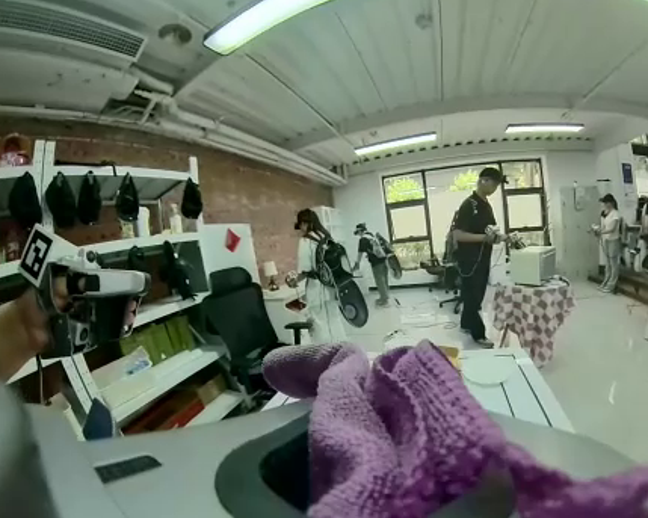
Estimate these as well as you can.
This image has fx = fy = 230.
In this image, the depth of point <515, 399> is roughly 38.8 centimetres.
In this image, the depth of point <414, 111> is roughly 267.0 centimetres.
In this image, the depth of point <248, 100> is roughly 239.6 centimetres.
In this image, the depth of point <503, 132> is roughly 324.5 centimetres.
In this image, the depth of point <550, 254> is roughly 130.4 centimetres.
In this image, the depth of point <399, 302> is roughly 402.6 centimetres.
